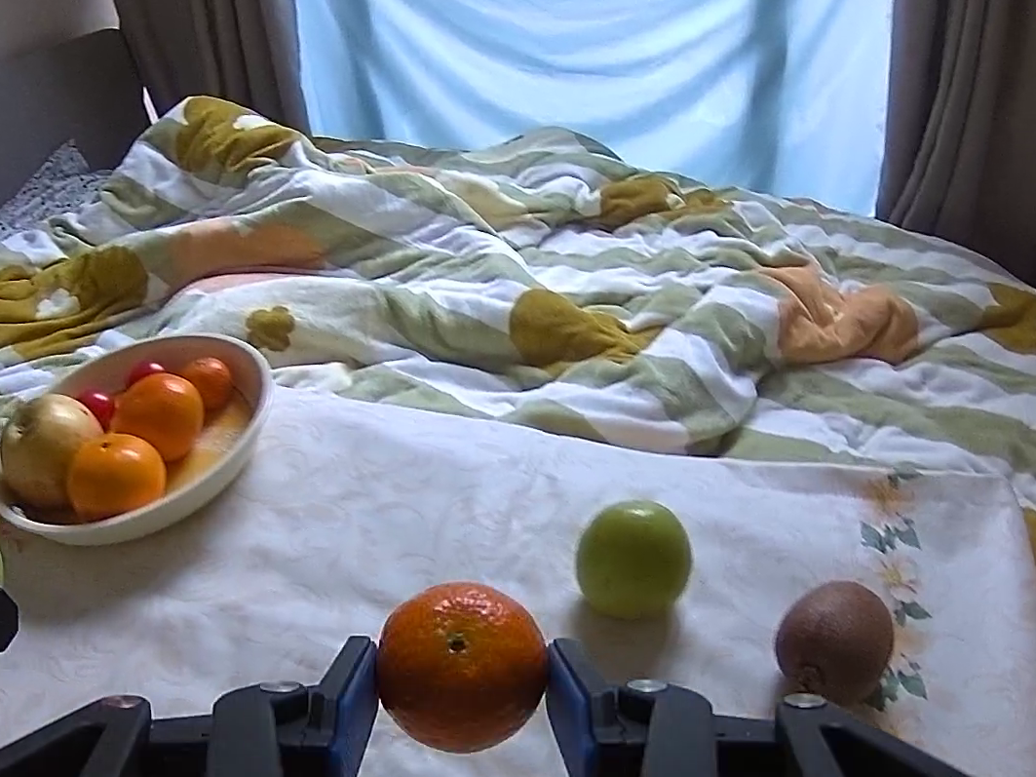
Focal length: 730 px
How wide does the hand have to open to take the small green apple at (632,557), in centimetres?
I'd estimate 5.1 cm.

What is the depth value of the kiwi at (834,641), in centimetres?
Somewhere near 25.7 cm.

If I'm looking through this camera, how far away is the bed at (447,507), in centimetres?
Depth: 37.8 cm.

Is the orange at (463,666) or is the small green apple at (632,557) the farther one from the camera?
The small green apple is farther.

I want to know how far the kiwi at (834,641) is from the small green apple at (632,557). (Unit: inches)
Roughly 3.7 in.

